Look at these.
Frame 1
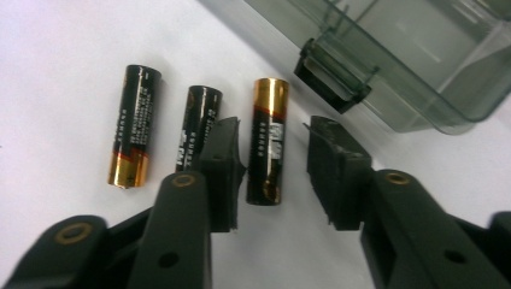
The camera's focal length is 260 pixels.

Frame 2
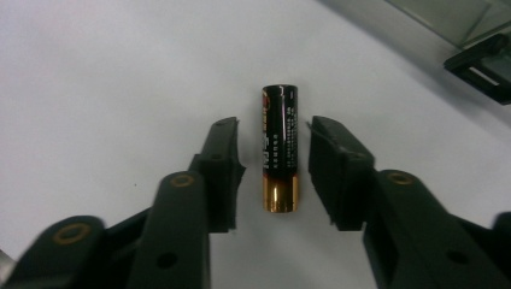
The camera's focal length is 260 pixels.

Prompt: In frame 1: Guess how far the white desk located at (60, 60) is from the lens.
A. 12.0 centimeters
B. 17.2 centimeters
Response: A. 12.0 centimeters

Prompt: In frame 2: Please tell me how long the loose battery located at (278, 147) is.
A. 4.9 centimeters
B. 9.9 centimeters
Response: A. 4.9 centimeters

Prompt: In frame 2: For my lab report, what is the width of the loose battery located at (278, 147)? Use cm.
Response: 1.3 centimeters.

